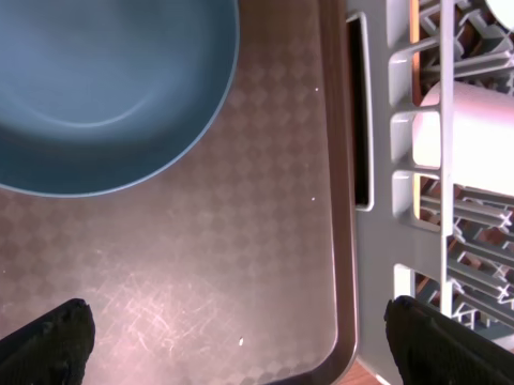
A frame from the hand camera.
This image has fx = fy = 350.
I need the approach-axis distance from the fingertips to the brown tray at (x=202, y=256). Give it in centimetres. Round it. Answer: 16 centimetres.
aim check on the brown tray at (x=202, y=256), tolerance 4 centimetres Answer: No.
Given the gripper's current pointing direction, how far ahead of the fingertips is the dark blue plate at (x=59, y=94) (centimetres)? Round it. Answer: 17 centimetres.
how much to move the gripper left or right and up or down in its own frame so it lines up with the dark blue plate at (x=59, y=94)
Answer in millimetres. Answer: Left: 121 millimetres, then up: 28 millimetres.
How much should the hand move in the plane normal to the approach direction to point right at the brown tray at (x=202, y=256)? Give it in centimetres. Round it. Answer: Left: 3 centimetres, then down: 10 centimetres.
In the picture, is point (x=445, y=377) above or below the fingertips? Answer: Below.
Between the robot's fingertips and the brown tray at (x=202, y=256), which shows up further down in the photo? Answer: The robot's fingertips.
